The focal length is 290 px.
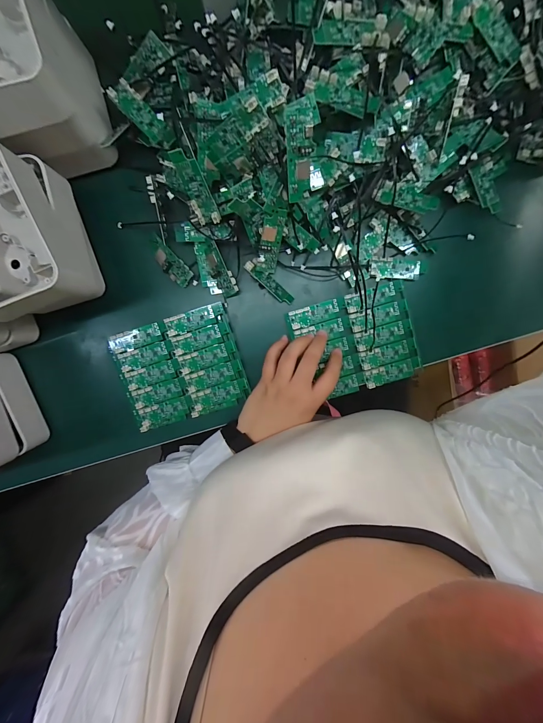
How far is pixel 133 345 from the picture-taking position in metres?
0.361

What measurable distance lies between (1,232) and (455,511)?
426 mm

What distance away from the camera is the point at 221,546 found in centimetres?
22.0

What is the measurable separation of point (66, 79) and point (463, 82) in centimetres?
36.0

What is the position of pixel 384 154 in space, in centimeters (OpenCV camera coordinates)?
(11.1, -20.5, 29.0)

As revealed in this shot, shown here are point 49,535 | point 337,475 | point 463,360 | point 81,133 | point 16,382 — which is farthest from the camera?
point 49,535

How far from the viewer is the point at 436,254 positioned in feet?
1.180

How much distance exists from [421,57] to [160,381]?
417 mm

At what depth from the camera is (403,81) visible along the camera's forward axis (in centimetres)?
30.2

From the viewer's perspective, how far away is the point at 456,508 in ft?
0.623

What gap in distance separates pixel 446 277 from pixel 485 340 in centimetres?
9.1

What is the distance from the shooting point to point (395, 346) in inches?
14.27

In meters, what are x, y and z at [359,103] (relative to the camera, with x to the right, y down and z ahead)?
(0.081, -0.236, 0.268)

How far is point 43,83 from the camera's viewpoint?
220 millimetres

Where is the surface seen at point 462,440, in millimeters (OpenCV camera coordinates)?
(159, 65, 243)

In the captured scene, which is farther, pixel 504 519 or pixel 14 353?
pixel 14 353

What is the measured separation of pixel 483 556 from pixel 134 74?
494 millimetres

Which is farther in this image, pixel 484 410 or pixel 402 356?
pixel 402 356

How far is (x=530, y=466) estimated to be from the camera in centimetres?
17.7

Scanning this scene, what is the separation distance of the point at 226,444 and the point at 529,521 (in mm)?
274

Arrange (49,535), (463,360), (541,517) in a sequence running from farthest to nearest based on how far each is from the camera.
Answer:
(49,535) → (463,360) → (541,517)

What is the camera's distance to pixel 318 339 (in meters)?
0.349
